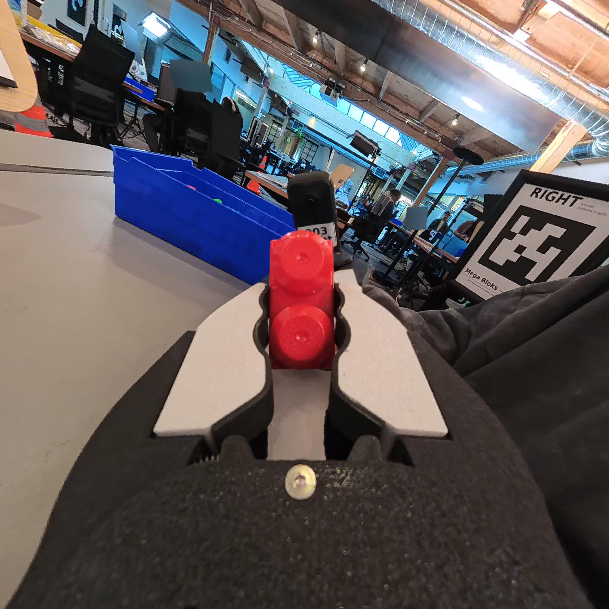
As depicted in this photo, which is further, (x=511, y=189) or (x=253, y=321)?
(x=511, y=189)

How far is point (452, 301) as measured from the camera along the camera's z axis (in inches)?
106.64

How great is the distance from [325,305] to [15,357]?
0.230 metres

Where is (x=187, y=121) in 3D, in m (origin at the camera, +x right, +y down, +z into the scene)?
(-1.298, -2.031, 2.839)

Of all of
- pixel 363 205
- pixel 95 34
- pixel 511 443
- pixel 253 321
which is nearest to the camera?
pixel 511 443

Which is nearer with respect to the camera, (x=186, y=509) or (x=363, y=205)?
(x=186, y=509)

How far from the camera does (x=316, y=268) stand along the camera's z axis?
0.348ft

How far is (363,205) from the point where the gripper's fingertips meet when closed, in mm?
4151

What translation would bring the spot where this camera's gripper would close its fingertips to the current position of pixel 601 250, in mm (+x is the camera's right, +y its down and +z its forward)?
(550, -91, 329)

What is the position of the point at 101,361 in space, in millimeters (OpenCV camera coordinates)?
(-167, 47, 210)

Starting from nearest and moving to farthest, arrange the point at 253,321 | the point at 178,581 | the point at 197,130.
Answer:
the point at 178,581
the point at 253,321
the point at 197,130

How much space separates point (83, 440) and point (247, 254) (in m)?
0.298

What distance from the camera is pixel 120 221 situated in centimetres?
41.0

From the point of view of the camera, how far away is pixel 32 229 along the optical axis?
30.1 centimetres

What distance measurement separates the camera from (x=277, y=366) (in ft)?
0.381

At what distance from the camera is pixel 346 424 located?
72 mm

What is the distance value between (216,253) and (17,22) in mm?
2864

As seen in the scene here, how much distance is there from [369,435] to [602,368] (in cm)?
32.2

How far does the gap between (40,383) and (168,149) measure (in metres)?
3.856

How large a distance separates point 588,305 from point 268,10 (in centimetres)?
708.5

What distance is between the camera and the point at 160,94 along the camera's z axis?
8.143ft

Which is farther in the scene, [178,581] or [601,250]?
[601,250]

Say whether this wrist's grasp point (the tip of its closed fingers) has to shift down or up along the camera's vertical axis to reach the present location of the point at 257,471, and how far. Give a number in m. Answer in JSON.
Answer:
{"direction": "down", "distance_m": 0.043}

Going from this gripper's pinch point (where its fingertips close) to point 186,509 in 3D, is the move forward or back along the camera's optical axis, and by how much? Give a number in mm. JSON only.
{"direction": "back", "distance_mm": 98}

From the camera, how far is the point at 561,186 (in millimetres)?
530

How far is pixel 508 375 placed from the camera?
30.1 centimetres

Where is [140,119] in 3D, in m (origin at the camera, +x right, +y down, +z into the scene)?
(-2.519, -2.840, 3.914)
